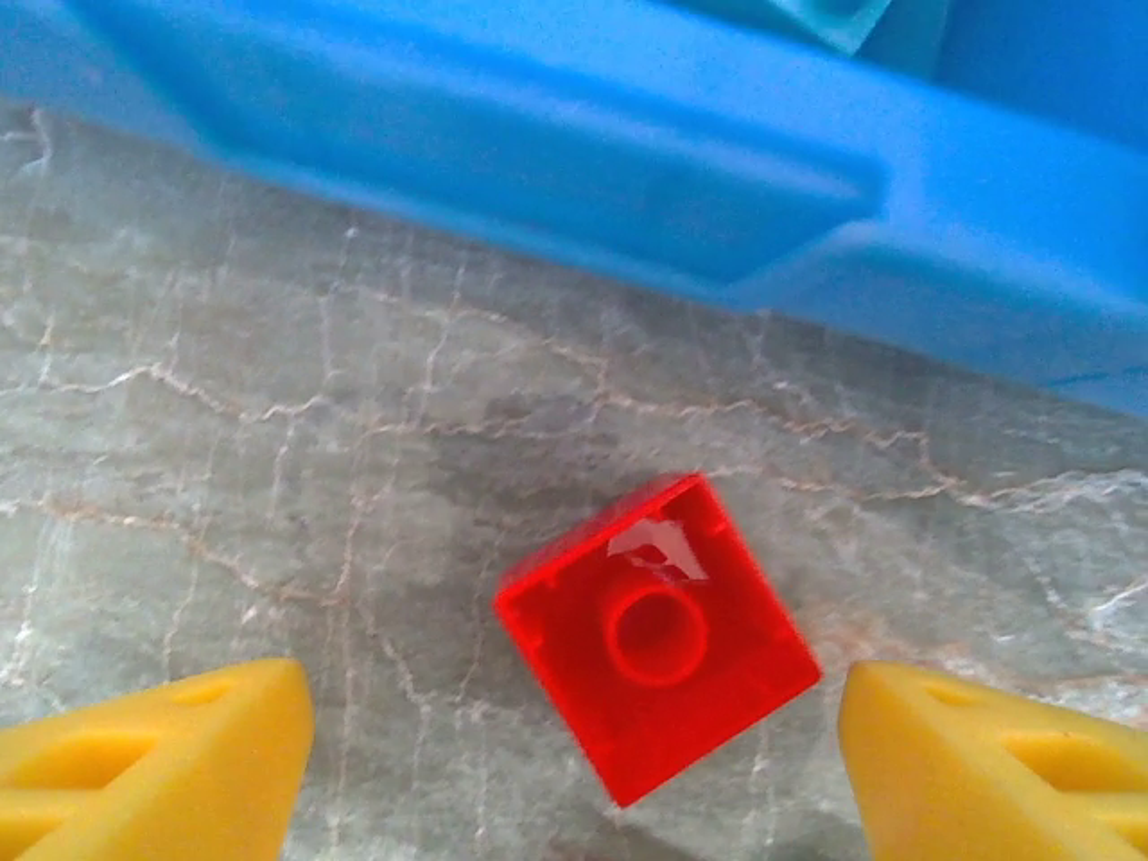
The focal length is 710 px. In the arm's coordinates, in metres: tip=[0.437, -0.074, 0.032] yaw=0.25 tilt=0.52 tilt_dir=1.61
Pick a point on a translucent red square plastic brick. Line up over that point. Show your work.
Translucent red square plastic brick: pixel (648, 619)
Spot straight below the gripper: (572, 688)
Offset right in the picture ≈ 0.010 m
Offset up in the picture ≈ 0.009 m
Picture right, in the arm's axes = (cos(yaw), sin(yaw)) = (cos(0.25), sin(0.25)) = (0.969, 0.247)
Picture up, in the arm's axes = (-sin(yaw), cos(yaw)) = (-0.247, 0.969)
Move = offset right × picture right + offset up × picture up = 0.010 × (0.969, 0.247) + 0.009 × (-0.247, 0.969) = (0.007, 0.011) m
Target = tip + move = (0.437, -0.074) + (0.007, 0.011) = (0.444, -0.063) m
Length of the move = √(0.007² + 0.011²) = 0.013 m
Lined up to begin with (within 0.02 m)? 0.013 < 0.02, so yes
